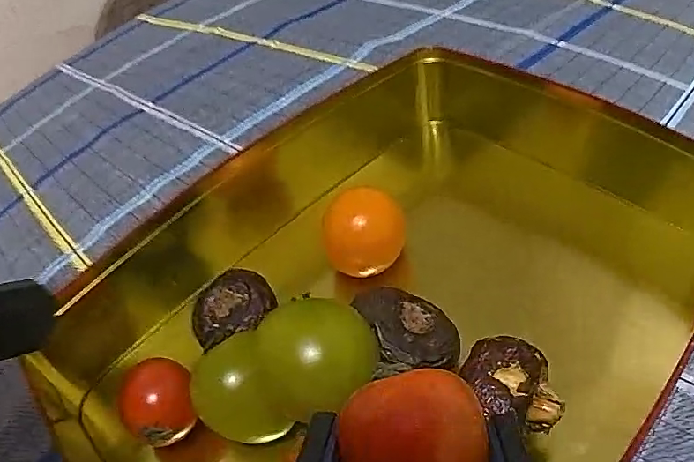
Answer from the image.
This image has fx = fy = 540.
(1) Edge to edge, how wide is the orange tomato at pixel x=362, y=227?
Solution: ~3 centimetres
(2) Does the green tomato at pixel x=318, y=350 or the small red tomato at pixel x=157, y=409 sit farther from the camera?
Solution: the small red tomato
